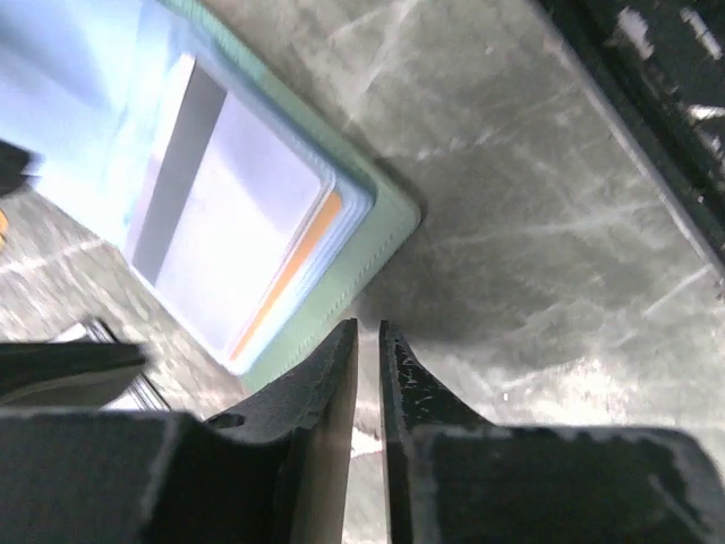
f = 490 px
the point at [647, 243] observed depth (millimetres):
107
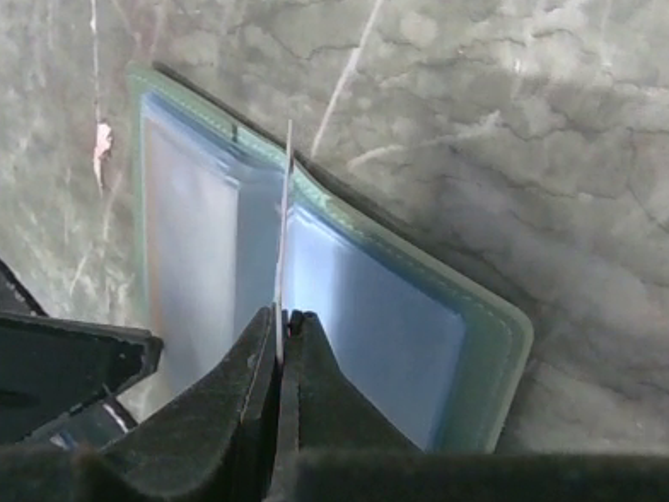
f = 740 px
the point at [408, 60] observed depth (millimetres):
158
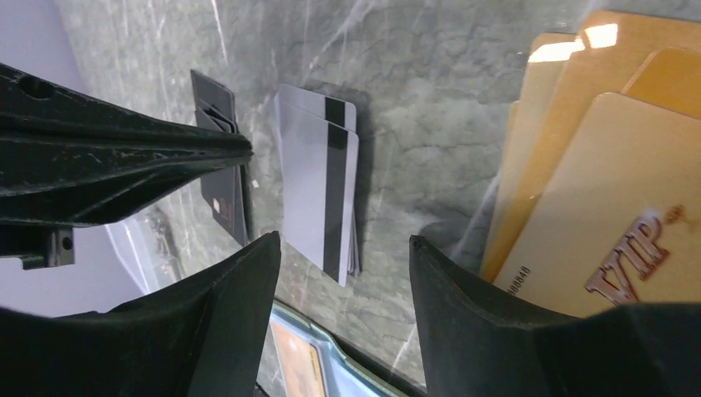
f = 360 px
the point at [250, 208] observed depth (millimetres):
262
